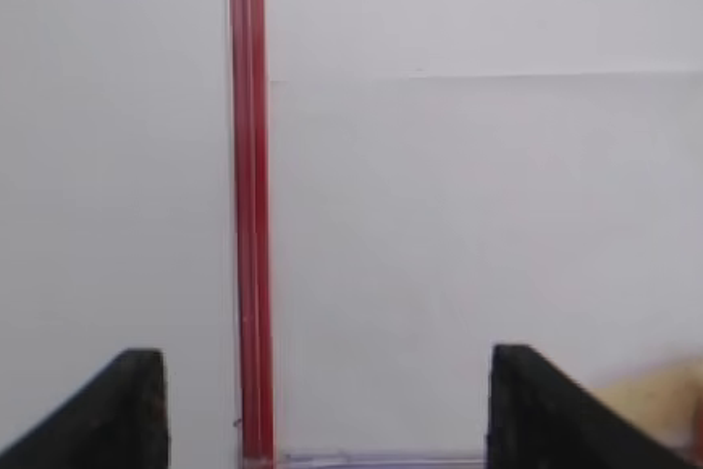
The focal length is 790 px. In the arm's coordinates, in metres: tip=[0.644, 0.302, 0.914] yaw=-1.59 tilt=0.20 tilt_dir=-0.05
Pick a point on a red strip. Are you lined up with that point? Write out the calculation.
Red strip: at (254, 178)
Spot straight below the gripper: (319, 234)
Gap right in the picture ≈ -0.020 m
Gap up in the picture ≈ 0.019 m
Picture right, in the arm's axes = (cos(yaw), sin(yaw)) = (cos(-1.59), sin(-1.59)) = (-0.019, -1.000)
Picture up, in the arm's axes = (-sin(yaw), cos(yaw)) = (1.000, -0.019)
Move = gap right × picture right + gap up × picture up = -0.020 × (-0.019, -1.000) + 0.019 × (1.000, -0.019) = (0.019, 0.020) m
Goal = tip + move = (0.644, 0.302) + (0.019, 0.020) = (0.663, 0.322) m
Length of the move = √(0.019² + 0.020²) = 0.028 m
Lined up (within 0.02 m)? 0.028 ≥ 0.02, so no
